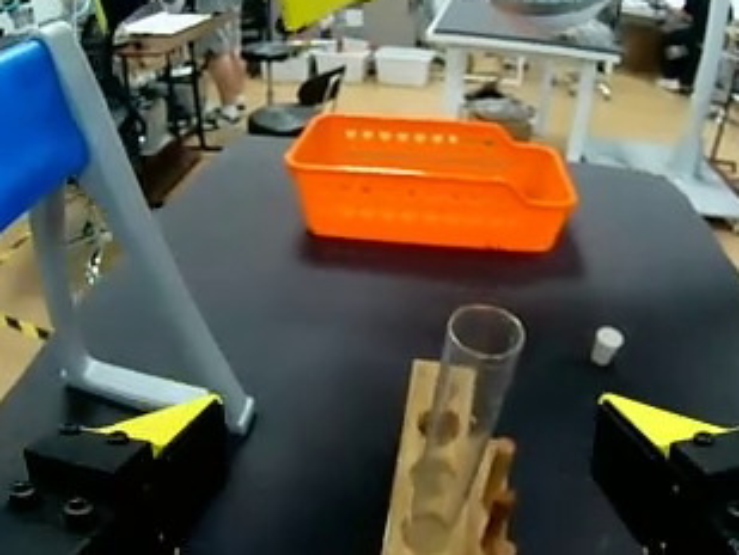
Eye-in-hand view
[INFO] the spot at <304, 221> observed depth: 56.5 centimeters
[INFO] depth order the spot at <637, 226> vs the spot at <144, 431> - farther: the spot at <637, 226>
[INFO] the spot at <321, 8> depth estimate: 15.1 centimeters
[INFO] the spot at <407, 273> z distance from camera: 48.9 centimeters
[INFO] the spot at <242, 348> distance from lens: 40.8 centimeters
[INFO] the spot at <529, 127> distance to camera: 214.4 centimeters
